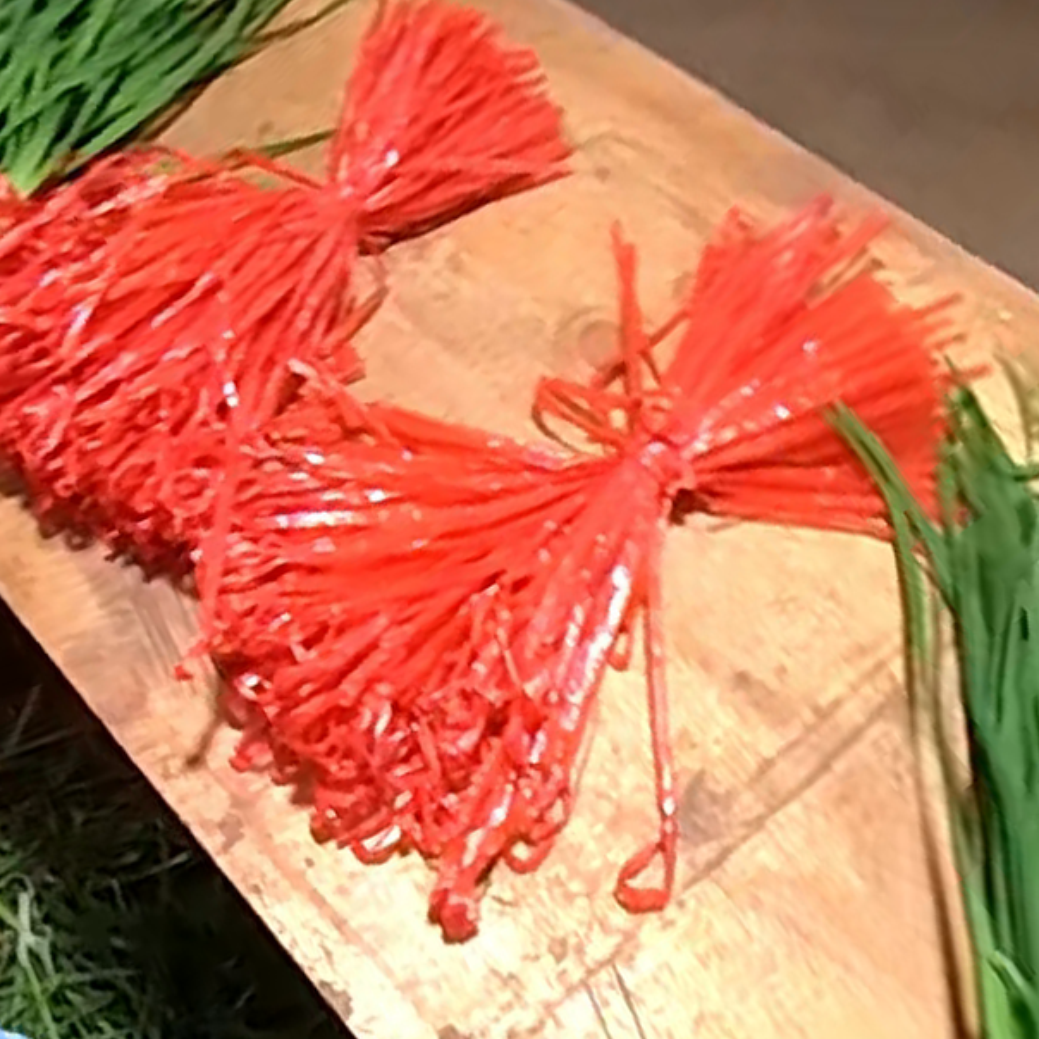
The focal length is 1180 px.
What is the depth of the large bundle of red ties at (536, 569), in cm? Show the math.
Edges: (879, 220), (429, 903)
Actual span ≈ 33.9 cm
Span in pixels = sqrt((879 - 429)^2 + (903 - 220)^2) = 818 px
Depth = focal length * actual span / span in pixels = 1180 * 33.9 / 818 = 48.9 cm
